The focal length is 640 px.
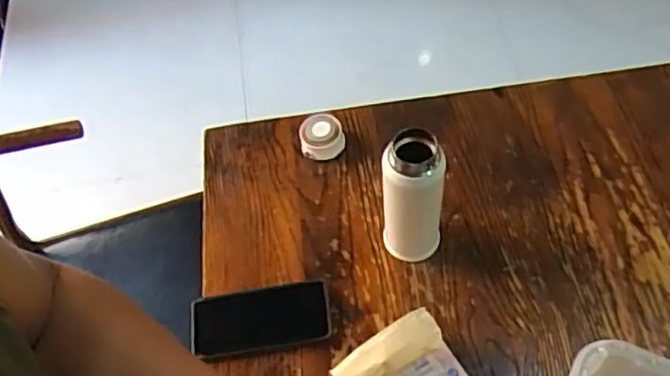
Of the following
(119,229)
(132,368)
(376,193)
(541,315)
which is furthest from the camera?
(119,229)

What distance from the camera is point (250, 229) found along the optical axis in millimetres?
840

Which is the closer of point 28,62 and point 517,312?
point 517,312

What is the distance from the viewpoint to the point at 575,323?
0.731 meters

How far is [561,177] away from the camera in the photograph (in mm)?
834

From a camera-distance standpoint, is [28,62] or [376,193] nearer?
[376,193]

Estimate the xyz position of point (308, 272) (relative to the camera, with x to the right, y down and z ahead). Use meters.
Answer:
(-0.033, 0.105, 0.797)

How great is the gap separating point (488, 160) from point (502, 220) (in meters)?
0.091

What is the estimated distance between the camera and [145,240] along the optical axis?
114.6 centimetres

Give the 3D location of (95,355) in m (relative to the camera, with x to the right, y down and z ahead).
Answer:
(-0.164, 0.115, 0.445)

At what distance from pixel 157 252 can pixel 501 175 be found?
60.9cm

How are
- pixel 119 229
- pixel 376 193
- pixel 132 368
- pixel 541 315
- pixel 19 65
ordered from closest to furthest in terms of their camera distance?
pixel 132 368 < pixel 541 315 < pixel 376 193 < pixel 119 229 < pixel 19 65

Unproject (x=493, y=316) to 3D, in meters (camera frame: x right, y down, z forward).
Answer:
(0.186, 0.151, 0.746)

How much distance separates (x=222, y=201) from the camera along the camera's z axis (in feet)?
2.831

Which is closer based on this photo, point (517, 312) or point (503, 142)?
point (517, 312)

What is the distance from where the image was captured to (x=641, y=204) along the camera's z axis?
810 millimetres

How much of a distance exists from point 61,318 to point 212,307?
338mm

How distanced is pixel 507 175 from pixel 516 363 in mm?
251

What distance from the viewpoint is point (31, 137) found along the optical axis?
1.043 meters

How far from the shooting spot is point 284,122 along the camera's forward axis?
909mm

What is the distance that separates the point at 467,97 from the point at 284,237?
325 millimetres

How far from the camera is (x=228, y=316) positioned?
77.0 cm
